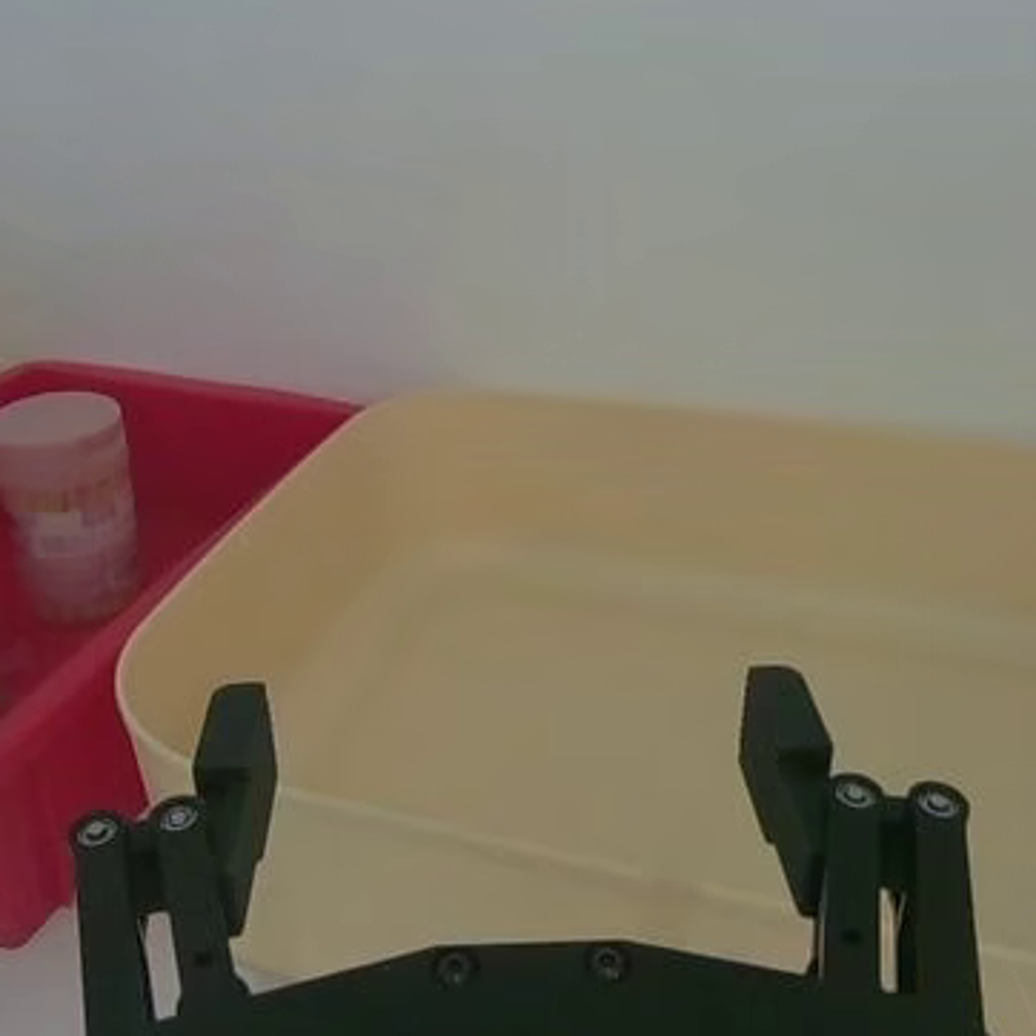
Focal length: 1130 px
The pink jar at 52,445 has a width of 46 mm.
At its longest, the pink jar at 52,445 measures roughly 89 mm.
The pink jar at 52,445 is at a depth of 404 mm.
